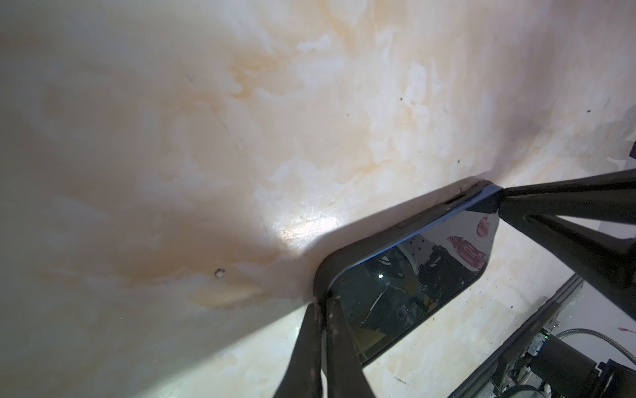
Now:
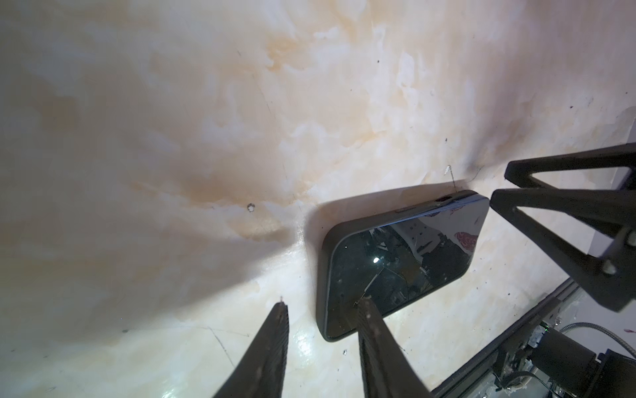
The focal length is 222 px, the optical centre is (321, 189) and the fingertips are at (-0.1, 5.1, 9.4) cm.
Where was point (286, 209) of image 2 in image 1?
[267, 267]
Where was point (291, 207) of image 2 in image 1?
[273, 264]
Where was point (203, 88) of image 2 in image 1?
[138, 131]
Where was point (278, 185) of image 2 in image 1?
[255, 241]
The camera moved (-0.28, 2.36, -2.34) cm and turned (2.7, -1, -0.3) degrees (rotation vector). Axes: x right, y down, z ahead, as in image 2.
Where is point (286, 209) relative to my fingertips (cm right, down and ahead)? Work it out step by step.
Match in image 1: (267, 267)
Lens distortion: small
Without the rotation = (267, 267) rotated by (-2.7, 1, 0.3) degrees = (270, 278)
Shift in y = 278 - 209 = 69 px
Pixels from centre = 278 - 189 = 89 px
Depth = (focal length * move down - pixels from centre * move ahead) / shift = (222 * 2.36 - 89 * (-2.34)) / 69 = (523.92 - (-208.26)) / 69 = 732.18 / 69 = 10.6 cm
Right of the camera = (x - centre x) * depth / focal length = (286 - 321) * 10.6 / 222 = -1.7 cm
Down from the camera = (y - centre y) * depth / focal length = (209 - 189) * 10.6 / 222 = 1.0 cm
From the fingertips = (right, down, depth) - fingertips = (-1.7, 1.0, 10.6) - (-0.1, 5.1, 9.4) = (-1.6, -4.1, 1.2) cm
Would the fingertips close on that exact spot? no
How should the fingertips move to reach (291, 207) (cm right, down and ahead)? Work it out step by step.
Match in image 1: (273, 264)
Lens distortion: small
Without the rotation = (273, 264) rotated by (-2.7, 1, 0.3) degrees = (276, 275)
Shift in y = 275 - 207 = 68 px
Pixels from centre = 275 - 189 = 86 px
Depth = (focal length * move down - pixels from centre * move ahead) / shift = (222 * 2.36 - 86 * (-2.34)) / 68 = (523.92 - (-201.24)) / 68 = 725.16 / 68 = 10.7 cm
Right of the camera = (x - centre x) * depth / focal length = (291 - 321) * 10.7 / 222 = -1.4 cm
Down from the camera = (y - centre y) * depth / focal length = (207 - 189) * 10.7 / 222 = 0.9 cm
From the fingertips = (right, down, depth) - fingertips = (-1.4, 0.9, 10.7) - (-0.1, 5.1, 9.4) = (-1.3, -4.2, 1.3) cm
Would the fingertips close on that exact spot? no
